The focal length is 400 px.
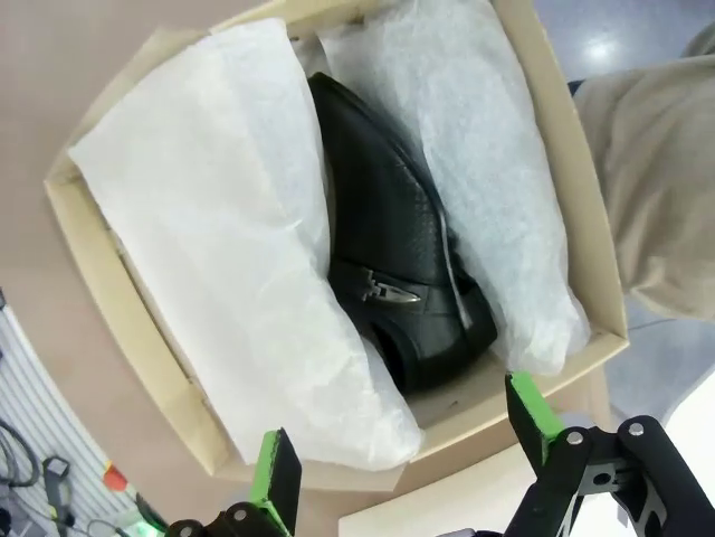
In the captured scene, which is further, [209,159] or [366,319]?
[366,319]

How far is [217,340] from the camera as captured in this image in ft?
0.982

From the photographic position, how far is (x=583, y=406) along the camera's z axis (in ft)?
1.464

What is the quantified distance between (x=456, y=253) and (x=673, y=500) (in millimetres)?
257

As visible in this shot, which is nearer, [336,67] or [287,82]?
[287,82]

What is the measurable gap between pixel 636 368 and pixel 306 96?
180.5 centimetres

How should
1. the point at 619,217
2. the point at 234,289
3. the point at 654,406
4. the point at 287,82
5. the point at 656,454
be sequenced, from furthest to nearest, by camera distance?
the point at 654,406 > the point at 619,217 > the point at 234,289 > the point at 287,82 > the point at 656,454

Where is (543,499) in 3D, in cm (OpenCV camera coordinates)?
(4.1, 4.8, 7.8)

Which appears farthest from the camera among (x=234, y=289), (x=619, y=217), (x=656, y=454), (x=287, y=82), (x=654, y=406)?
(x=654, y=406)

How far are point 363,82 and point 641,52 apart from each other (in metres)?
1.557

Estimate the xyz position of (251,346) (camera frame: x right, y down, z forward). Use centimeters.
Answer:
(-8.5, 4.2, 29.0)

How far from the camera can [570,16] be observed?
1.066 metres

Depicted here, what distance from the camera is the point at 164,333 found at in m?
0.370

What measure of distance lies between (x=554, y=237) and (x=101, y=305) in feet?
1.266

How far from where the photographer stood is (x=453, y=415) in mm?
322

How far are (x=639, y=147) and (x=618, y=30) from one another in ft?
4.168

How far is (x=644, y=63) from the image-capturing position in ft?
3.680

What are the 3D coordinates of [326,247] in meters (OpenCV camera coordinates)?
(-0.025, -0.027, 0.260)

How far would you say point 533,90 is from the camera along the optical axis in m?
0.281

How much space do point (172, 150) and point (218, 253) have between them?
0.080 metres

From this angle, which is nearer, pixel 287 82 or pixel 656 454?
pixel 656 454

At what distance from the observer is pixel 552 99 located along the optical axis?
0.872 ft

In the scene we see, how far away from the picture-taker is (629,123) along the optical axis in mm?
362
